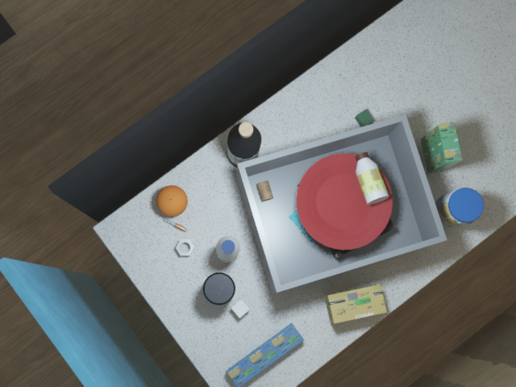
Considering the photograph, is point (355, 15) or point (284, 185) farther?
point (355, 15)

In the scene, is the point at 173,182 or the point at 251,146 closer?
the point at 251,146

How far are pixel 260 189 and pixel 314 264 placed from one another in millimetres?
224

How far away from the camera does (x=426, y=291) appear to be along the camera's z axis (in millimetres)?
3004

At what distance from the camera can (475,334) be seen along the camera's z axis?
9.783 ft

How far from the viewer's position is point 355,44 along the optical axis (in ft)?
7.112

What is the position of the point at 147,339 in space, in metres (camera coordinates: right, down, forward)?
(-0.376, 0.496, 2.945)

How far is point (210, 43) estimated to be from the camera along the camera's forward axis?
3.081 metres

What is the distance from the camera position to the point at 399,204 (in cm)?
212.0

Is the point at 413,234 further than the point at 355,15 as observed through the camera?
No

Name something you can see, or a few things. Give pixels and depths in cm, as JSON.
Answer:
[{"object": "box", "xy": [441, 147], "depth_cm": 197.6}, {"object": "cylinder", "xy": [264, 191], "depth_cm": 208.0}]

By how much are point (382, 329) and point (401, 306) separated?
10.3 cm

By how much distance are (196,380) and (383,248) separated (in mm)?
1096

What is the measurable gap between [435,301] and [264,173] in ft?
3.771

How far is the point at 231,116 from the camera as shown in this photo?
250.6 cm

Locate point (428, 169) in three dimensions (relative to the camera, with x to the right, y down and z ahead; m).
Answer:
(0.416, -0.058, 2.120)

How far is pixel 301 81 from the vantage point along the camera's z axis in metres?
2.151

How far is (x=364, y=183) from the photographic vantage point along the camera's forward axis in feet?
6.449
